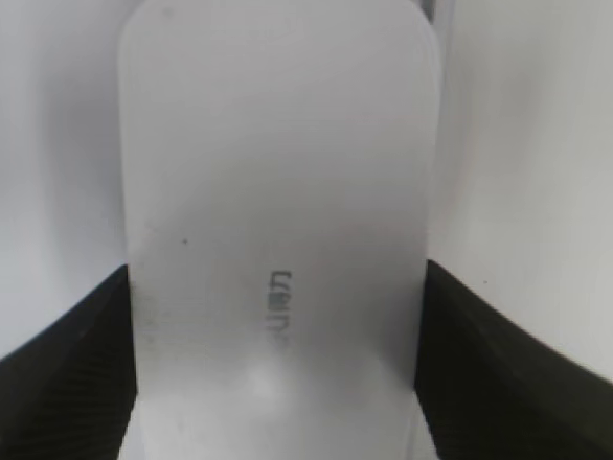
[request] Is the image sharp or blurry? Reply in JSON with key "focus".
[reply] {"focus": "blurry"}
[request] The point @ (278, 189) within 10mm of the fingers' ends? (Y/N)
[reply] N.
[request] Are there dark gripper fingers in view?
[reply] Yes, two of them.
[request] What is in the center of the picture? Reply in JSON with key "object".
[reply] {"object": "pale grey rounded rectangular object with small dark markings"}
